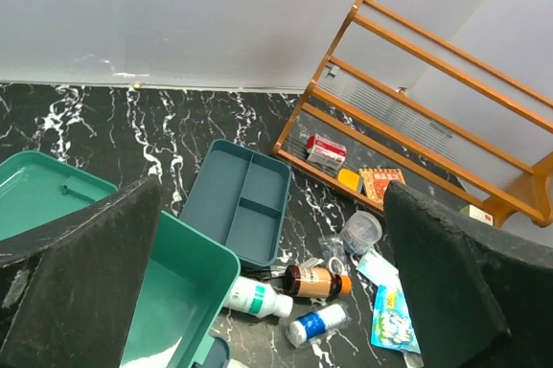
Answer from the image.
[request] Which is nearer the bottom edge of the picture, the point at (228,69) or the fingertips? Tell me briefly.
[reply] The fingertips are nearer the bottom of the picture than the point at (228,69).
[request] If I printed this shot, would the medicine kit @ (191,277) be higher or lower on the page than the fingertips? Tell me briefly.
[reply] In the shot, the medicine kit @ (191,277) appears lower than the fingertips.
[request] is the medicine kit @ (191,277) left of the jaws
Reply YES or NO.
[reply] YES
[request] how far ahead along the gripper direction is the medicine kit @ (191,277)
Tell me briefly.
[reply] To be level with the medicine kit @ (191,277), the gripper must still advance 10cm.
